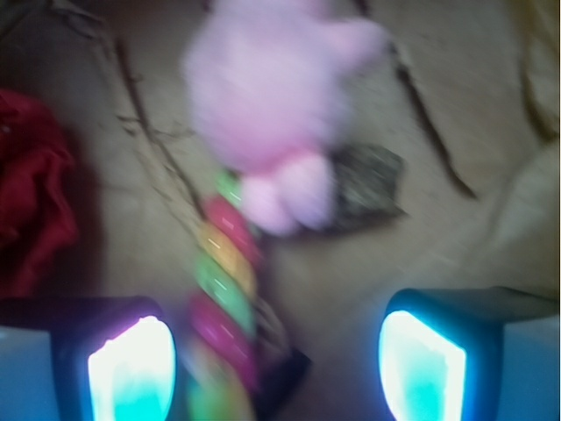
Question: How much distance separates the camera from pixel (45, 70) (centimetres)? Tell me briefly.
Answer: From the lens, pixel (45, 70) is about 9.7 centimetres away.

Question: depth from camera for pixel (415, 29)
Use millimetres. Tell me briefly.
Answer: Pixel (415, 29) is at a depth of 125 millimetres.

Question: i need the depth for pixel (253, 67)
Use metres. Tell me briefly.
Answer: From the lens, pixel (253, 67) is about 0.061 metres away.

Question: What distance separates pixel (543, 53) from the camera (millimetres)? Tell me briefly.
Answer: Pixel (543, 53) has a depth from the camera of 114 millimetres.

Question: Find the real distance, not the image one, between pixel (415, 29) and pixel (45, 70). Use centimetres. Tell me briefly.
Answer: The real-world distance between pixel (415, 29) and pixel (45, 70) is approximately 15.4 centimetres.

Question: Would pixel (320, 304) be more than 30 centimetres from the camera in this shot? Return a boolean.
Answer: false

